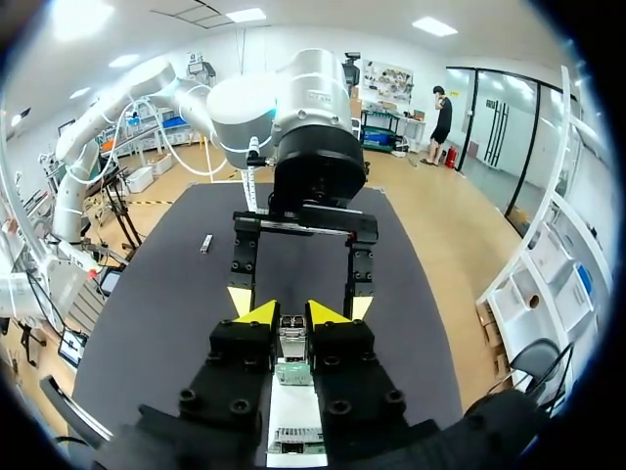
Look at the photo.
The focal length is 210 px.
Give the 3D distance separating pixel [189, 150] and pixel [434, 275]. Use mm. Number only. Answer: 4374
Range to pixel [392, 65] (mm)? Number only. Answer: 2838
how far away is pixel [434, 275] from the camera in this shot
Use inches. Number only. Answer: 50.2
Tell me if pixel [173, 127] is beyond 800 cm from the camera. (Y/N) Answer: N.
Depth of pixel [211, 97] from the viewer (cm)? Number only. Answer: 23.5
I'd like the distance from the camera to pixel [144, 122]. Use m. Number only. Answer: 3.219
